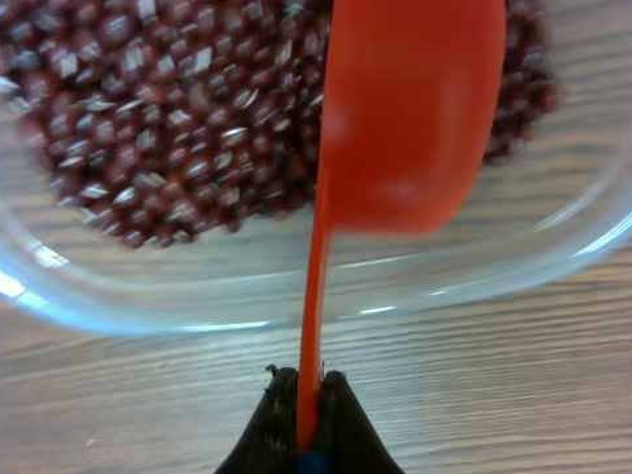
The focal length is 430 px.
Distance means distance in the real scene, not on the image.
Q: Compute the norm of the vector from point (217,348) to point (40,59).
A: Approx. 14.0cm
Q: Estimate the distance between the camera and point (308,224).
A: Approx. 17.1cm
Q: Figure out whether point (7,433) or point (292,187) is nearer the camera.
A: Point (292,187)
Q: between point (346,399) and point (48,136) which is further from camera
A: Point (48,136)
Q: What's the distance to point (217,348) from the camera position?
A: Approx. 20.1cm
